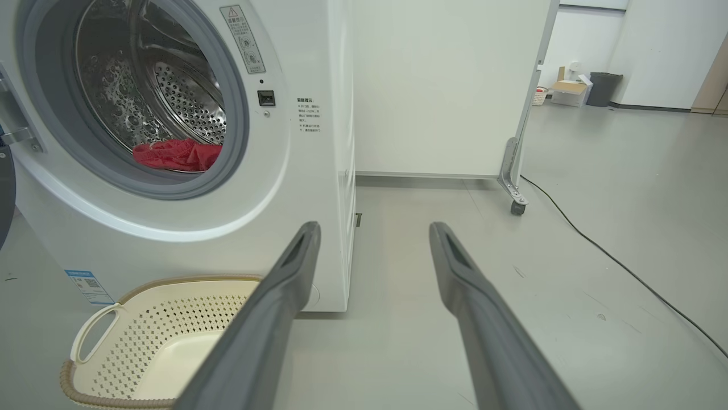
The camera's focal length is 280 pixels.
Prompt: i need the depth for the spot at (466, 156)
A. 102.7 centimeters B. 52.1 centimeters
Response: A

Prompt: Work out how far the spot at (598, 174) is from the camera's viewpoint.
A. 67.7 centimeters B. 126.2 centimeters C. 36.3 centimeters D. 235.1 centimeters
Response: B

Prompt: depth from camera for the spot at (234, 240)
A. 90.1 centimeters B. 326.2 centimeters C. 171.4 centimeters D. 47.3 centimeters
Response: D

Prompt: Estimate how far from the lens the spot at (635, 198) is.
A. 107.1 centimeters B. 32.2 centimeters C. 58.7 centimeters
Response: A

Prompt: From this vantage point, how far off is the spot at (415, 341)?
A. 27.8 centimeters B. 55.2 centimeters C. 218.0 centimeters D. 109.7 centimeters
Response: B

Prompt: What's the depth of the spot at (532, 308) in this frame?
A. 62.7 centimeters B. 28.6 centimeters C. 42.3 centimeters D. 19.3 centimeters
Response: A

Prompt: Between the spot at (532, 308) and the spot at (234, 240), how far is it?
A. 43.8 centimeters B. 64.6 centimeters C. 95.4 centimeters
Response: B

